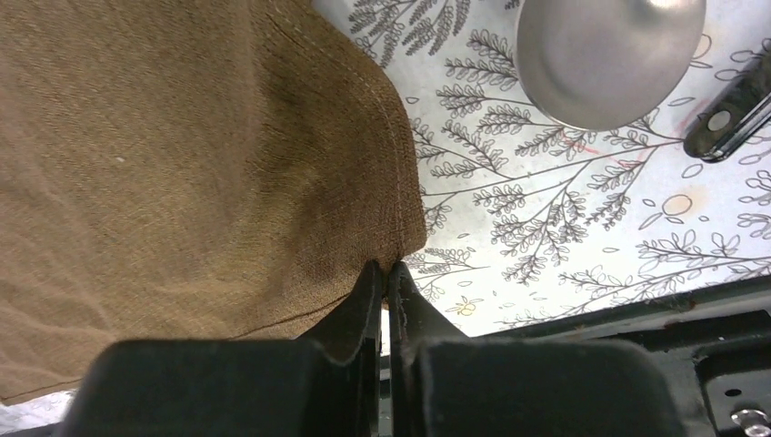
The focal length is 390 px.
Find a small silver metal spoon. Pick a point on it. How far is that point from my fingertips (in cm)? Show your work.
Where the fingertips would meet: pixel (387, 271), depth ~ 14.9 cm
Small silver metal spoon: pixel (609, 55), depth ~ 10.2 cm
Ahead = object depth - fingertip depth = 10.2 - 14.9 = -4.7 cm
Right of the fingertips ~ 5.8 cm
Down from the fingertips ~ -6.2 cm
Total distance = sqrt(ahead**2 + right**2 + down**2) = sqrt((-4.7)**2 + 5.8**2 + (-6.2)**2) = 9.7 cm
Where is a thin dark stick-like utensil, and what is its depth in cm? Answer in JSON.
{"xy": [736, 105], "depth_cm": 11.2}
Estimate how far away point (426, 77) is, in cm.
13.0
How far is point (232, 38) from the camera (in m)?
0.13
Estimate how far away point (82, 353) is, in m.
0.29
